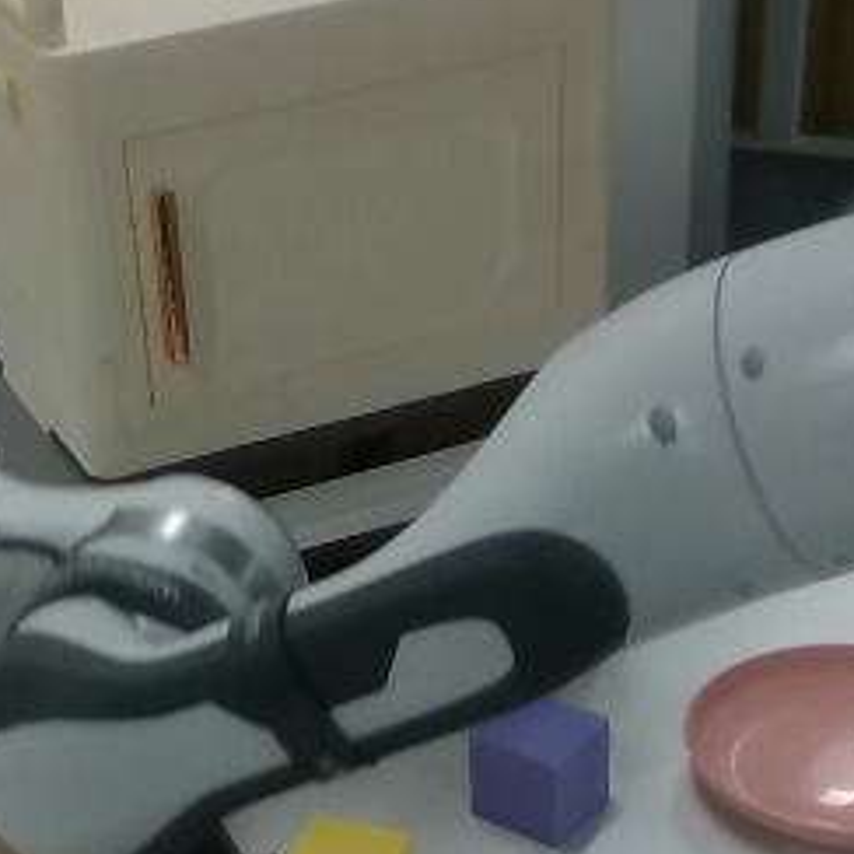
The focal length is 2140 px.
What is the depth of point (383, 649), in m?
0.684
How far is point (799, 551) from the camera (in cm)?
66.1
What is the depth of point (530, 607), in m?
0.665
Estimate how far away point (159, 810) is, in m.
0.738
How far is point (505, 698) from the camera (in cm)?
68.8
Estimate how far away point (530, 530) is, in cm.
66.3
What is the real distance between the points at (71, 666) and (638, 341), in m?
0.219
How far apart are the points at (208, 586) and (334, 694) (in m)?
0.105
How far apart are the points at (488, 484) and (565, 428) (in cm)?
3.0
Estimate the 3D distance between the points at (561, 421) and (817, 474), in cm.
8.2
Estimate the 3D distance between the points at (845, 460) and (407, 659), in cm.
14.7
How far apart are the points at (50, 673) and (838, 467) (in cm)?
26.9
